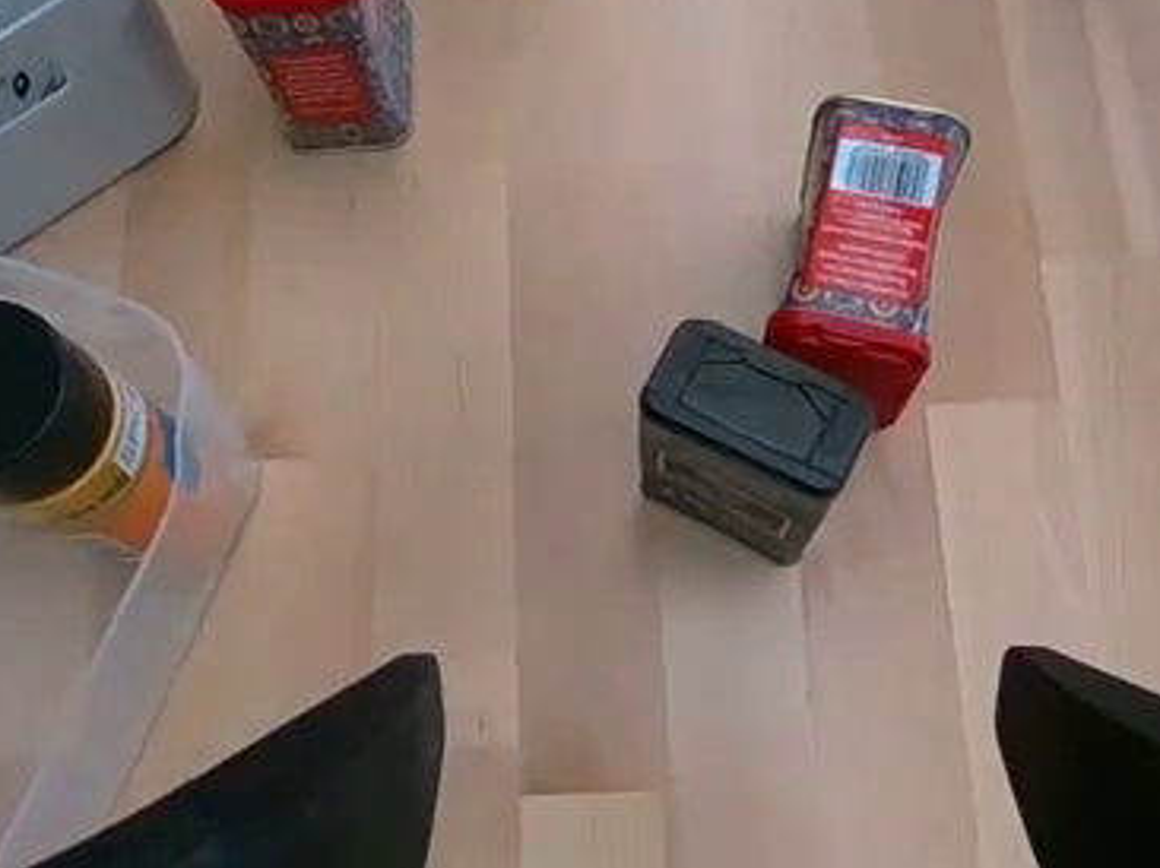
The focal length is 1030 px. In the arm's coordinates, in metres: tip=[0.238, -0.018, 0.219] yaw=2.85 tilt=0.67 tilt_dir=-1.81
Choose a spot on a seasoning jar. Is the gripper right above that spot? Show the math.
Seasoning jar: at (14, 416)
Spot straight below the gripper: (681, 800)
Error right in the picture ~ -0.156 m
Error up in the picture ~ 0.081 m
Picture right, in the arm's axes = (cos(yaw), sin(yaw)) = (cos(2.85), sin(2.85)) = (-0.958, 0.287)
Picture up, in the arm's axes = (-sin(yaw), cos(yaw)) = (-0.287, -0.958)
Move = error right * picture right + error up * picture up = -0.156 * (-0.958, 0.287) + 0.081 * (-0.287, -0.958) = (0.126, -0.122) m
Target = tip + move = (0.238, -0.018) + (0.126, -0.122) = (0.364, -0.140) m
Length of the move = sqrt(0.126**2 + (-0.122)**2) = 0.175 m
Lined up (within 0.02 m)? 0.175 >= 0.02, so no
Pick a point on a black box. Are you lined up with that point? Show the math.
Black box: at (755, 429)
Spot straight below the gripper: (681, 800)
Error right in the picture ~ 0.019 m
Error up in the picture ~ 0.089 m
Picture right, in the arm's axes = (cos(yaw), sin(yaw)) = (cos(2.85), sin(2.85)) = (-0.958, 0.287)
Picture up, in the arm's axes = (-sin(yaw), cos(yaw)) = (-0.287, -0.958)
Move = error right * picture right + error up * picture up = 0.019 * (-0.958, 0.287) + 0.089 * (-0.287, -0.958) = (-0.044, -0.080) m
Target = tip + move = (0.238, -0.018) + (-0.044, -0.080) = (0.194, -0.098) m
Length of the move = sqrt((-0.044)**2 + (-0.080)**2) = 0.091 m
Lined up (within 0.02 m)? 0.091 >= 0.02, so no
